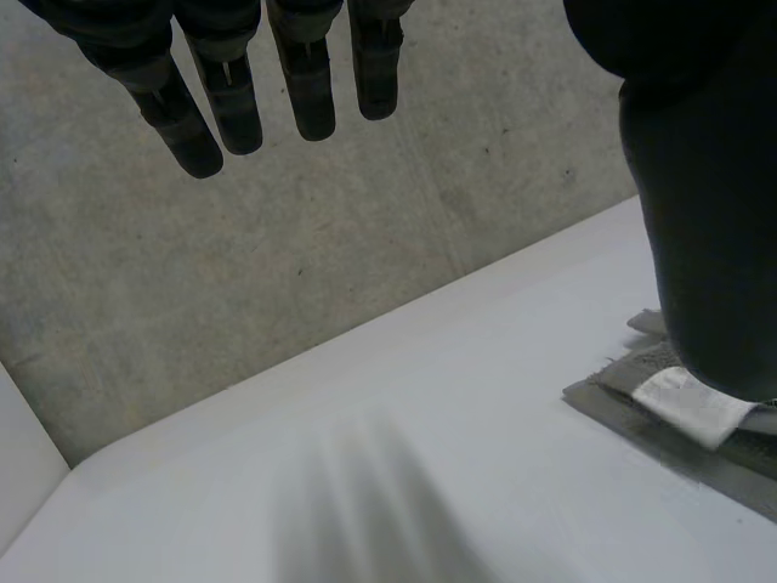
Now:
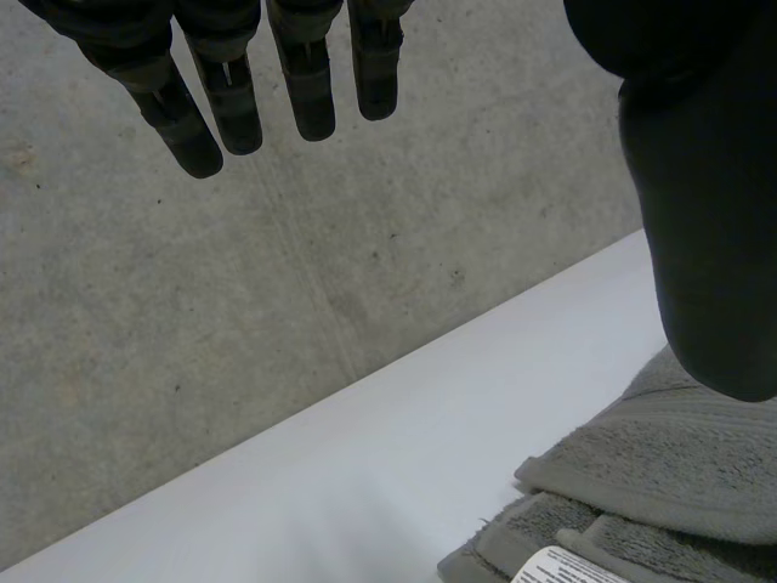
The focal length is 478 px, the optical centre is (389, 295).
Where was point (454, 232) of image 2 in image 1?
[568, 128]
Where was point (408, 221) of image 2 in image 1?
[521, 115]
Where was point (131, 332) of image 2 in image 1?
[260, 217]
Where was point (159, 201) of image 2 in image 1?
[282, 90]
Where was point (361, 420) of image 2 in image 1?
[476, 305]
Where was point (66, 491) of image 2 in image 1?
[209, 357]
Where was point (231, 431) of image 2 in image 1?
[347, 316]
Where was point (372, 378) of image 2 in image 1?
[479, 273]
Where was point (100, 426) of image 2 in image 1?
[235, 303]
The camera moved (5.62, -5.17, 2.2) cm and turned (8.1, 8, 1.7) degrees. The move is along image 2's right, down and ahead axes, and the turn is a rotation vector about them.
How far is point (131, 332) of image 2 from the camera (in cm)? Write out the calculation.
Match in image 1: (260, 217)
Lens distortion: small
Corrected for the turn = (260, 217) rotated by (-8.1, -8, -1.7) degrees = (186, 288)
Disparity in x = 186 - 131 = 55 px
Pixels from centre = 186 - 389 = -203 px
Depth = (focal length * move right - pixels from centre * move ahead) / disparity = (478 * 5.62 - (-203) * 2.2) / 55 = (2686.36 - (-446.6)) / 55 = 3132.96 / 55 = 57.0 cm
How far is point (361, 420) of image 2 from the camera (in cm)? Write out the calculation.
Match in image 1: (476, 305)
Lens distortion: small
Corrected for the turn = (476, 305) rotated by (-8.1, -8, -1.7) degrees = (410, 371)
Disparity in x = 410 - 361 = 49 px
Pixels from centre = 410 - 389 = 21 px
Depth = (focal length * move right - pixels from centre * move ahead) / disparity = (478 * 5.62 - 21 * 2.2) / 49 = (2686.36 - 46.2) / 49 = 2640.16 / 49 = 53.9 cm
